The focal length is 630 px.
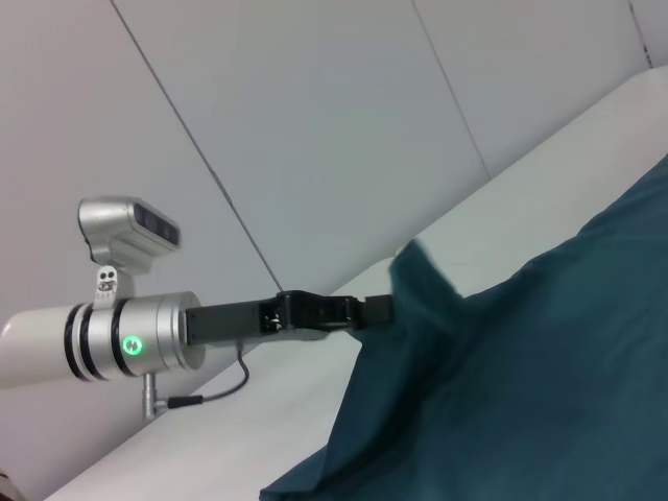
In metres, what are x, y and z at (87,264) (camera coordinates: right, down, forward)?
(-0.302, 0.014, 0.761)

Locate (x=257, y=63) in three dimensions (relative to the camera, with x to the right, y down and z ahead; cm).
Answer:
(-10.6, -24.4, 81.7)

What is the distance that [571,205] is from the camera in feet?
2.45

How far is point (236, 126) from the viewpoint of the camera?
81.6 cm

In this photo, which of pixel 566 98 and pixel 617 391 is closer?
pixel 617 391

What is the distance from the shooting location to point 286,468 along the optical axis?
1.819ft

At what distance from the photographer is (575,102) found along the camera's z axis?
1053 millimetres

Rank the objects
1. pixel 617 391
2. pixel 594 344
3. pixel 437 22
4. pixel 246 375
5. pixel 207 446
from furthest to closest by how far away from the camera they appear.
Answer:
pixel 437 22, pixel 246 375, pixel 207 446, pixel 594 344, pixel 617 391

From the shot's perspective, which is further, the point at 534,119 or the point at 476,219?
the point at 534,119

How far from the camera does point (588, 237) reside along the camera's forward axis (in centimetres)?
63.8

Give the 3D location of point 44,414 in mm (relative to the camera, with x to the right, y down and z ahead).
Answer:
(-353, 194, 764)

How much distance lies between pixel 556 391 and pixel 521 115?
654mm

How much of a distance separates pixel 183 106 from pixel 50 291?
0.27m

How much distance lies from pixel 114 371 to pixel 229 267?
40.6cm

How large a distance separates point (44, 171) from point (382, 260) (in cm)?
44.6

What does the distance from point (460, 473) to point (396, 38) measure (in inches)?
25.77

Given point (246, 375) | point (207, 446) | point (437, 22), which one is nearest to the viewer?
point (207, 446)

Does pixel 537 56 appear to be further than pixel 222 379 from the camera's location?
Yes

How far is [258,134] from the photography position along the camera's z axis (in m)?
0.83

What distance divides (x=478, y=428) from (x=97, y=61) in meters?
0.58

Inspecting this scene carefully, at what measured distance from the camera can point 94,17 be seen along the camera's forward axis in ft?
2.39

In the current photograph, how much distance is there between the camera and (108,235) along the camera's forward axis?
45.6cm

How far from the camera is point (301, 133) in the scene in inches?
33.66
